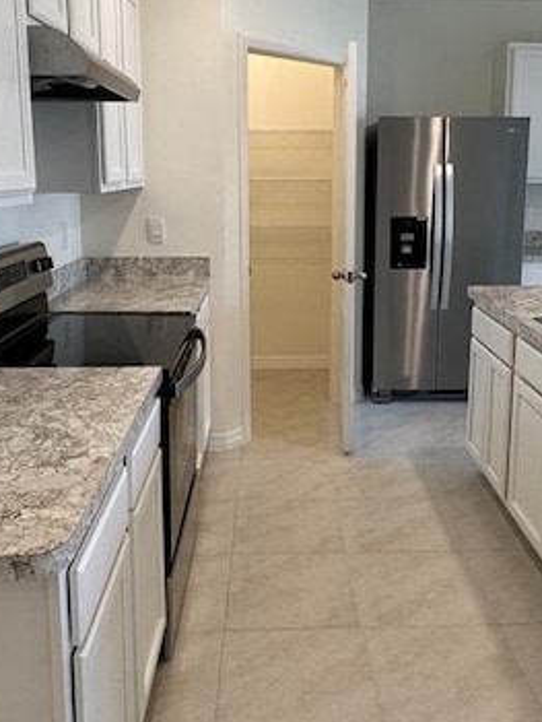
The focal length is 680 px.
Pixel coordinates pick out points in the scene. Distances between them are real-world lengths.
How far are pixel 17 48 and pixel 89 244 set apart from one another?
1.87 m

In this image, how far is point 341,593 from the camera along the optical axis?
2.48 metres

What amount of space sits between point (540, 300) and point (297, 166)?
2516mm

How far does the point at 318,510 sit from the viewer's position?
304 cm

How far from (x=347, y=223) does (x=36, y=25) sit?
189 centimetres

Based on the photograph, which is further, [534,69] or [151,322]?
[534,69]

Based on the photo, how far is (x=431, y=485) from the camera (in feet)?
10.7

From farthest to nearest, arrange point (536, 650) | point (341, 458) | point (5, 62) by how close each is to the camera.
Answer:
point (341, 458) → point (536, 650) → point (5, 62)

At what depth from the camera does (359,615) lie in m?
2.36

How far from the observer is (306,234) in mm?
4910

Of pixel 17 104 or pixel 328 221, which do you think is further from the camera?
pixel 328 221

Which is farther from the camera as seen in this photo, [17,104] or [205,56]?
[205,56]

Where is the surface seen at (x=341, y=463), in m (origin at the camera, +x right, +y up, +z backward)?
(0.37, -0.49, -3.53)

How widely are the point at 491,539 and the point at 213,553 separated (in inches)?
43.8

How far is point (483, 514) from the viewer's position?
299cm

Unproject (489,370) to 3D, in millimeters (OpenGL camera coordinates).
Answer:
(943, -16, -2893)

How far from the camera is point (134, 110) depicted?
3.05 m

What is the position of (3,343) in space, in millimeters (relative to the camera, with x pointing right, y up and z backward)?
(-836, 76, -2172)

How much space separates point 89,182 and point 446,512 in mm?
2035

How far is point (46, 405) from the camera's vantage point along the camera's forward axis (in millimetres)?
1628

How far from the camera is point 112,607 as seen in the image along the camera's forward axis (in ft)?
4.66

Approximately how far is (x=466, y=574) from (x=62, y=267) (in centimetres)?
214

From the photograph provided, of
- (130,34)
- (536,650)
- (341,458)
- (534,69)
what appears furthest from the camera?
(534,69)
